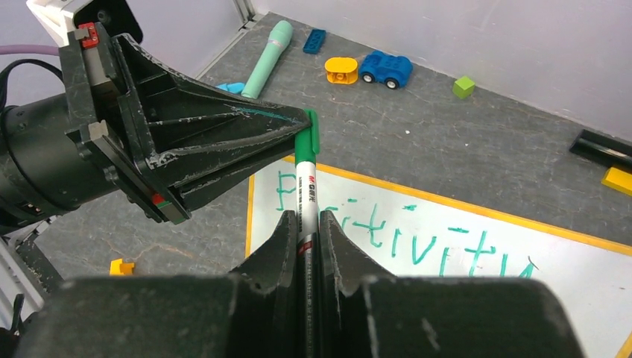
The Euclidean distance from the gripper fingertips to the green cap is 0.05 meters.
